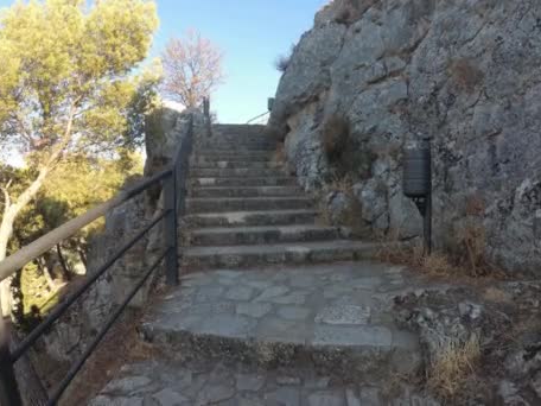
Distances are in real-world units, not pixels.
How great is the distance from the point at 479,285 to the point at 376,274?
1029mm

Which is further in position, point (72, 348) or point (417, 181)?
point (72, 348)

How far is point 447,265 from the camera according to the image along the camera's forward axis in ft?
10.9

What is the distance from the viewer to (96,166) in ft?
43.2

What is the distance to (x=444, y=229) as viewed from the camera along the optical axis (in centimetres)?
371

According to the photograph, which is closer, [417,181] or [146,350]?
[146,350]

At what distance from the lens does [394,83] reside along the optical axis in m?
4.99

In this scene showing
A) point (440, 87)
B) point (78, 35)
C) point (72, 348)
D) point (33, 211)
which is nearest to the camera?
point (440, 87)

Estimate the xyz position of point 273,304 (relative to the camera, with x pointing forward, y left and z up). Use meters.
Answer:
(2.98, -0.03, -0.85)

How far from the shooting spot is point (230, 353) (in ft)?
7.91

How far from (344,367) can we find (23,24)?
1352 cm

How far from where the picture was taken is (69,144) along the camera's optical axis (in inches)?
491

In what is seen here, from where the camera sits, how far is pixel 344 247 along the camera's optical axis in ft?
13.7

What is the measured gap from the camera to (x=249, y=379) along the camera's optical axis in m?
2.24

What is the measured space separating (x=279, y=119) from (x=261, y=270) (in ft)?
15.6

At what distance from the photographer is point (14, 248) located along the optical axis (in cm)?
1517

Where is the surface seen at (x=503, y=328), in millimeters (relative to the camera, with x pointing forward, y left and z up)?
(2045, -1401, -752)

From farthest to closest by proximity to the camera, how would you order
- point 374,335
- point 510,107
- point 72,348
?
point 72,348 > point 510,107 > point 374,335

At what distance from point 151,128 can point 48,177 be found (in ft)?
13.5

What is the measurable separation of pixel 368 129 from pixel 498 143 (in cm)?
204

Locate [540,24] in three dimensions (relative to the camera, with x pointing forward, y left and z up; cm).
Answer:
(314, -251, 166)

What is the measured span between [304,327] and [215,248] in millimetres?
2026

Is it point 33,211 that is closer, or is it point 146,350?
point 146,350
